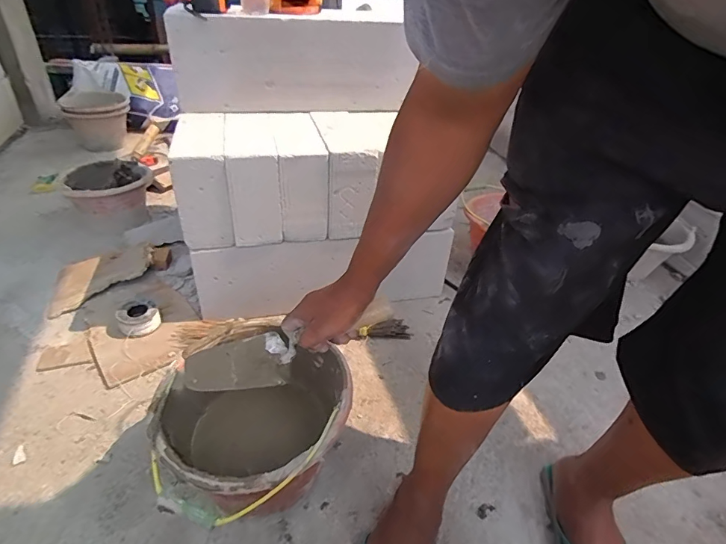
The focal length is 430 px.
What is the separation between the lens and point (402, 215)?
46.5 centimetres

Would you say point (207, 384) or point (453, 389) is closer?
point (453, 389)

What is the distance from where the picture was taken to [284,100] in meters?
1.045

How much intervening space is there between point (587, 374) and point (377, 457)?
522 millimetres

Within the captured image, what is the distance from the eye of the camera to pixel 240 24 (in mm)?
950

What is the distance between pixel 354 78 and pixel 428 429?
2.783 feet

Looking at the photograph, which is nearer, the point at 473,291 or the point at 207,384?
the point at 473,291

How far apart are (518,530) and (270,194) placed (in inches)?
28.70

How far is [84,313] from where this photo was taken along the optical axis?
3.316 ft

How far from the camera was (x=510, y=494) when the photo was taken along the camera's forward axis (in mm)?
724

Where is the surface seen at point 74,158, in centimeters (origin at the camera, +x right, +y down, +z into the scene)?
(-123.8, -48.5, 185.6)

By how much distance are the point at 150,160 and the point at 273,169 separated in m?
1.242

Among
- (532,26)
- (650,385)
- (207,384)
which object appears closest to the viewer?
(532,26)

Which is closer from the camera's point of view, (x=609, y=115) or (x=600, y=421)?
(x=609, y=115)

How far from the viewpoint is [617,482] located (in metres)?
0.604

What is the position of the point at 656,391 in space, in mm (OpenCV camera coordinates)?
(326, 133, 482)

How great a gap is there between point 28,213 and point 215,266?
94.4cm

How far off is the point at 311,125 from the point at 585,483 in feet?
3.069

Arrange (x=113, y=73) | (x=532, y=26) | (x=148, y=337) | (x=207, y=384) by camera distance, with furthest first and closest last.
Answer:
1. (x=113, y=73)
2. (x=148, y=337)
3. (x=207, y=384)
4. (x=532, y=26)

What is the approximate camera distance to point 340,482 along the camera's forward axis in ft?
2.375

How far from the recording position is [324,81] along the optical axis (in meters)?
1.049

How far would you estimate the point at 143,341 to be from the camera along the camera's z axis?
94.3 cm

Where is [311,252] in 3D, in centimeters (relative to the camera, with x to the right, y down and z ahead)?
(-11.7, -4.4, 97.2)
